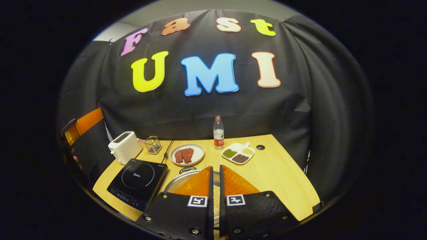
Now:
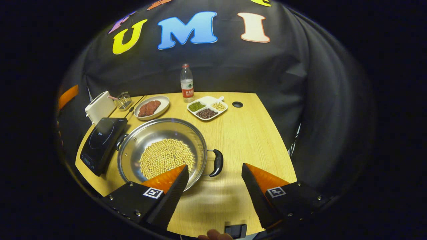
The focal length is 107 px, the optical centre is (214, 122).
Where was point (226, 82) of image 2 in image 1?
[247, 128]
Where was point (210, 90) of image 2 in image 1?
[235, 136]
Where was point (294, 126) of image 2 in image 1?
[305, 153]
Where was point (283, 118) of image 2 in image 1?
[295, 149]
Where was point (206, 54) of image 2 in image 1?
[231, 104]
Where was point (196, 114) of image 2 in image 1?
[231, 159]
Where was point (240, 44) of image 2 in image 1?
[257, 91]
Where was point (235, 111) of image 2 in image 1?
[260, 153]
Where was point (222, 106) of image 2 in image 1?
[250, 150]
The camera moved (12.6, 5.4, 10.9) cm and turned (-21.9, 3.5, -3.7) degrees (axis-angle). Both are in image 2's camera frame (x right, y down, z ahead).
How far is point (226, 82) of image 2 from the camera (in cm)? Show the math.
In image 1: (247, 128)
Lens distortion: too large to triangulate
Depth by eye ≈ 58.7 cm
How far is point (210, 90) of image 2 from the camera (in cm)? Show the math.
In image 1: (235, 136)
Lens distortion: too large to triangulate
Depth by eye ≈ 63.2 cm
